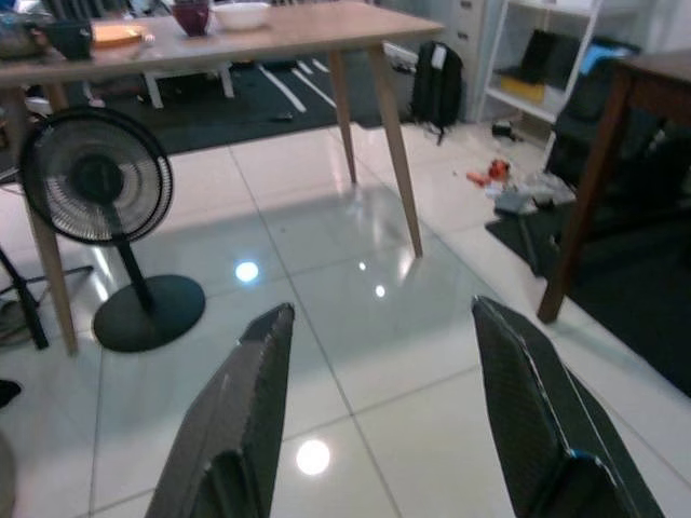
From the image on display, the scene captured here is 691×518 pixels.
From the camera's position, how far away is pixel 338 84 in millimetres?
1499

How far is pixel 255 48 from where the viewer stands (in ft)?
2.918

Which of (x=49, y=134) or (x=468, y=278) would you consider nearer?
(x=49, y=134)

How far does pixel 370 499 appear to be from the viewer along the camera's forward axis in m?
0.815

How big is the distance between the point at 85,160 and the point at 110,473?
2.159ft

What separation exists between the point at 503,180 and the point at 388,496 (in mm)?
1361

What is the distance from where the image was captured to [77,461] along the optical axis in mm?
888

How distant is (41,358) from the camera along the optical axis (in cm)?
110.1

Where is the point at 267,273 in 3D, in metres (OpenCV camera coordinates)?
(-0.256, 0.050, 1.353)

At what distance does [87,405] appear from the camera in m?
0.988

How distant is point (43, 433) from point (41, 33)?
32.22 inches

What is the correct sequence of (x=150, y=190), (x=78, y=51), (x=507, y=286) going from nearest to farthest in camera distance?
(x=78, y=51) → (x=150, y=190) → (x=507, y=286)

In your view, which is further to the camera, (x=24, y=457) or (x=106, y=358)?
(x=106, y=358)

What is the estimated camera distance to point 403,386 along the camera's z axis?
100.5cm

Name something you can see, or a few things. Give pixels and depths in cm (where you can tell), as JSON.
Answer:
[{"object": "plate", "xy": [113, 33], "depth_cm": 99.4}, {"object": "white bowl", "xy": [241, 14]}, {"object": "dark cup", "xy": [192, 16], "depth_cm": 98.7}, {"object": "light wooden table", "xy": [270, 27], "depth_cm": 106.9}]

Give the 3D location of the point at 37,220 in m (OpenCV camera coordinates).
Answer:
(-0.688, -0.080, 0.955)

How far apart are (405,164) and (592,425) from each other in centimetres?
121.5

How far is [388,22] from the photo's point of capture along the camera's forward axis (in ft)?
3.554
